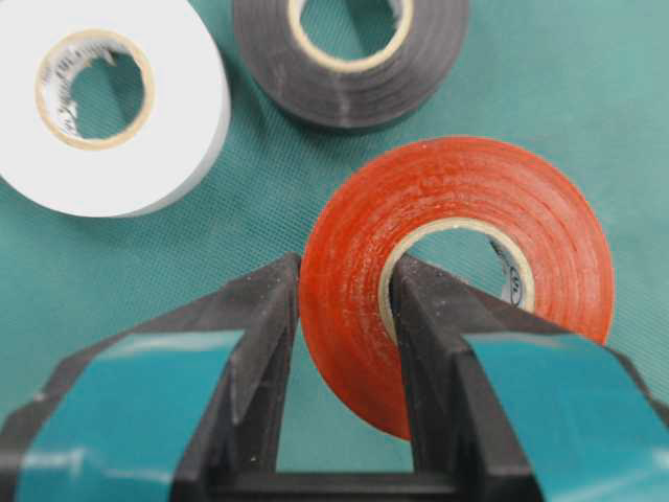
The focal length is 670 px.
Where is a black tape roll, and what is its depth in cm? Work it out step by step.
Position in the image: (330, 91)
Opposite edges: (248, 64), (452, 64)
Size in the image = 452 − 248 = 204 px
Actual size ≈ 6.1 cm
Distance = focal length × actual size / size in the image = 670 × 6.1 / 204 = 20.0 cm
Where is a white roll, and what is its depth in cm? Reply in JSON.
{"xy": [131, 173], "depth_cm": 20.0}
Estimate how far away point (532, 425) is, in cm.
7.5
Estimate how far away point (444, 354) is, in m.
0.092
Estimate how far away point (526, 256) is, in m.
0.140
